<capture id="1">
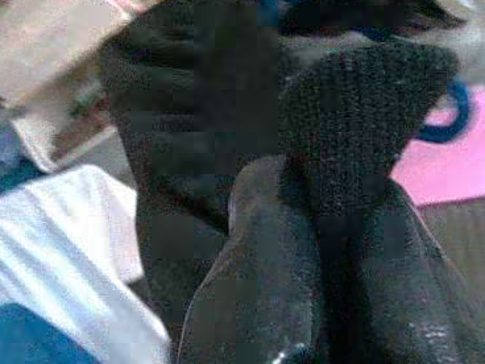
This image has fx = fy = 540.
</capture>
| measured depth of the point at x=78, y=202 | 81 centimetres |
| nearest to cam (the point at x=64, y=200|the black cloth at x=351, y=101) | The black cloth at x=351, y=101 |
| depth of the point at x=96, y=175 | 82 centimetres |
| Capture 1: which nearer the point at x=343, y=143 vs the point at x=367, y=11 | The point at x=343, y=143 |
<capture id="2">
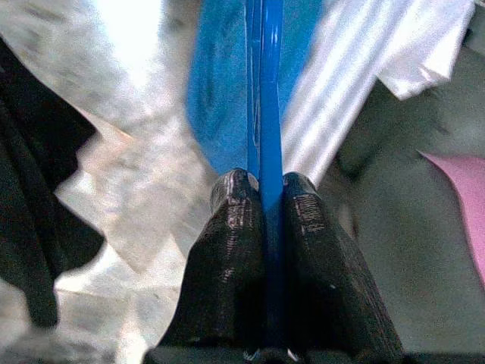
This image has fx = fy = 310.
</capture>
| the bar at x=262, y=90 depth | 10 centimetres |
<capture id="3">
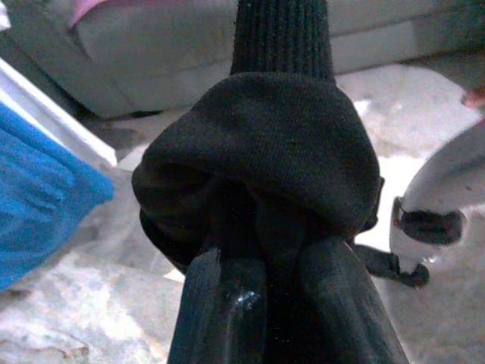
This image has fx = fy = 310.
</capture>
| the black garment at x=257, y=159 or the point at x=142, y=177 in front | The black garment at x=257, y=159 |
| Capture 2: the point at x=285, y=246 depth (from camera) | 7 centimetres |
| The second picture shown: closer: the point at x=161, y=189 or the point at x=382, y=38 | The point at x=382, y=38 |
